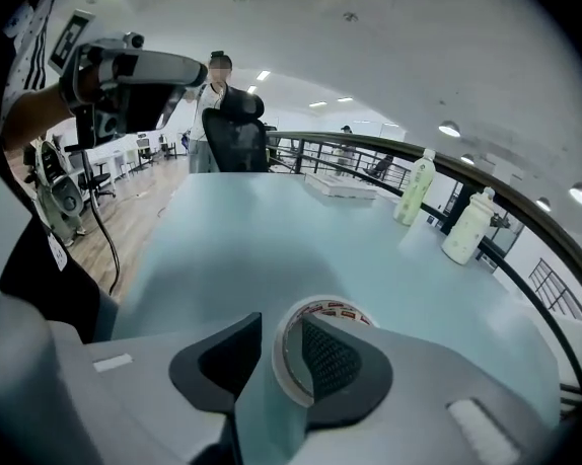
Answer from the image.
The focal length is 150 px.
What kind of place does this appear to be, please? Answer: An indoor office or workshop
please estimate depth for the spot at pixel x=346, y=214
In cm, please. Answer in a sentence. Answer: From the viewpoint of this photo, the spot at pixel x=346, y=214 is 39.5 cm away.
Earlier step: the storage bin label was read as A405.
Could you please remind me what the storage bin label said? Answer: The storage bin label said A405.
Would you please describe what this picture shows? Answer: A gripper's black jaws are over a roll of tape on a pale blue-green table, with two bottles to the right and a person standing by a black chair in the background.
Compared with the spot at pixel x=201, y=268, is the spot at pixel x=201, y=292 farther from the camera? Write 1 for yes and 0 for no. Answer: 0
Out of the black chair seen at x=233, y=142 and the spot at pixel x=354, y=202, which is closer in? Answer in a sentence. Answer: Between the spot at pixel x=354, y=202 and the black chair seen at x=233, y=142, the nearer to the camera turns out to be the spot at pixel x=354, y=202.
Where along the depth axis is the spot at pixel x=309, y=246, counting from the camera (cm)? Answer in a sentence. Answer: From the lens, the spot at pixel x=309, y=246 is about 25.3 cm away.
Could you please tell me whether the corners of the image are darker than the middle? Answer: Yes, some of the corners are dark, as is common with a wide-angle lens.
